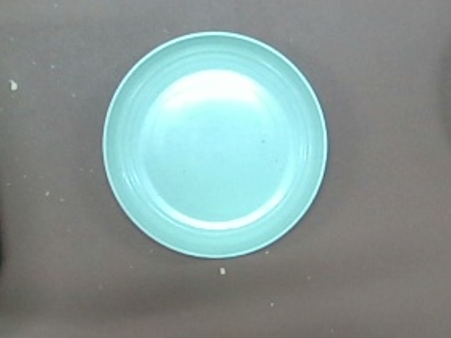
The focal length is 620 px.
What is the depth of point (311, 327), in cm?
60.9
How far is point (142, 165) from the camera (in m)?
0.57
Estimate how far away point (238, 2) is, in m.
0.55
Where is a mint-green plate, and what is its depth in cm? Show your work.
Position in the image: (214, 137)
Edge pixels: (215, 32), (215, 257)
Apparent span = 257 − 32 = 225 px
Real span ≈ 20.1 cm
Depth = focal length × real span / apparent span = 620 × 20.1 / 225 = 55.4 cm
